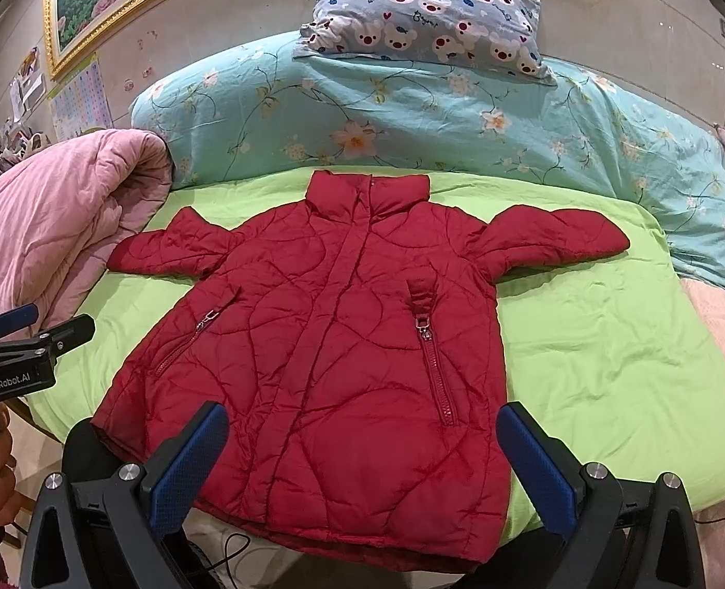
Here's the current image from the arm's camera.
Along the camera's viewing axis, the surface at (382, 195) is 0.618m out.
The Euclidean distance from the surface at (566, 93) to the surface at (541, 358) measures 0.680m.
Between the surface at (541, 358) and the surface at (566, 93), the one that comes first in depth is the surface at (541, 358).
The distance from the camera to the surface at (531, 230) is 0.448m.
